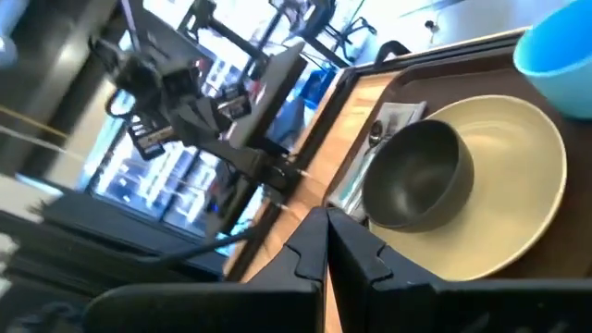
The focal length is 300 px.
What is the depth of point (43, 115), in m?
2.922
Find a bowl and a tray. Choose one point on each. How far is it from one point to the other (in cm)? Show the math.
Bowl: pixel (418, 181), depth ≈ 41.3 cm
Tray: pixel (440, 82), depth ≈ 52.5 cm
Offset in the image plane ≈ 18.8 cm
Depth offset = 52.5 − 41.3 = 11.2 cm
Total distance = √(offset in the image plane² + depth offset²) = √(18.8² + 11.2²) = 21.9 cm
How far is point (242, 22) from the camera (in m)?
3.379
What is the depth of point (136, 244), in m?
2.752
